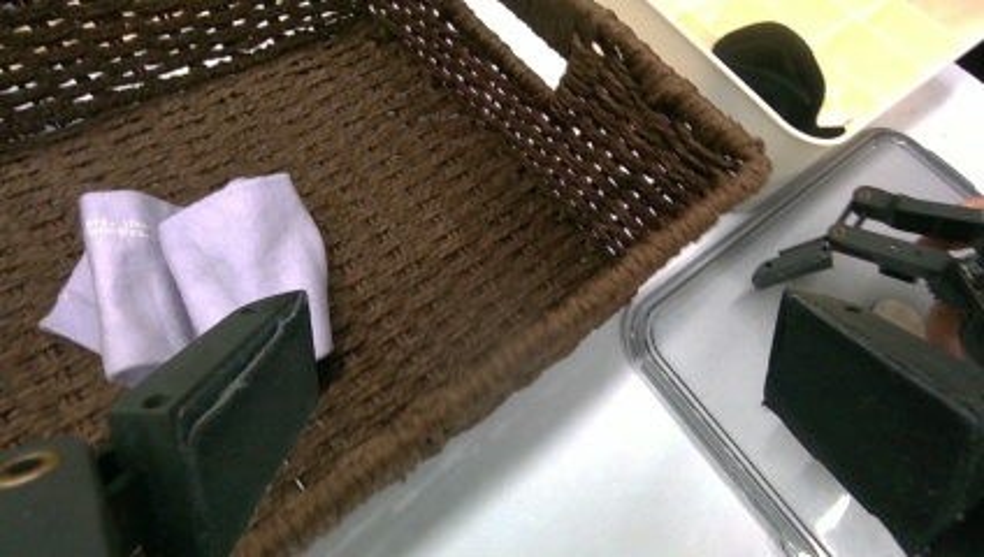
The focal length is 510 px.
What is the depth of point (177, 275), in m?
0.205
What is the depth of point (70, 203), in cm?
24.7
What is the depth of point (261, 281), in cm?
20.9
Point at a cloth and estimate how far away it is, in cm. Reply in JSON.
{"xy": [198, 265], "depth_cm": 20.4}
